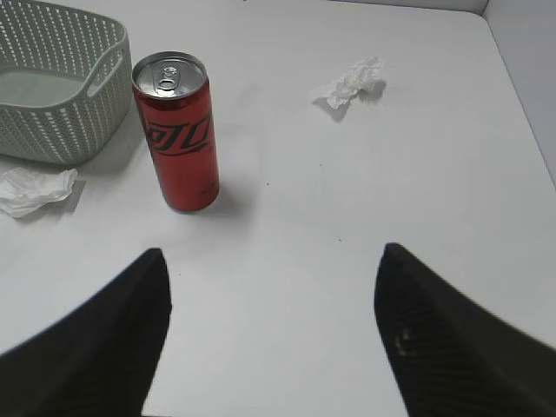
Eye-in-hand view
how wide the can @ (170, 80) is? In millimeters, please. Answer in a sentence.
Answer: For the can @ (170, 80), the width is 51 mm.
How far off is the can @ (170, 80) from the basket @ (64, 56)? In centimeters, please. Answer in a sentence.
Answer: In the real scene, the basket @ (64, 56) and the can @ (170, 80) are separated by 26.6 cm, point to point.
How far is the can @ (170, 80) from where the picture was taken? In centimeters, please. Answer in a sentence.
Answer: The distance between the lens and the can @ (170, 80) is 29.9 cm.
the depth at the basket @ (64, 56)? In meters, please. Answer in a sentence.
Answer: The camera is separated from the basket @ (64, 56) by 0.490 m.
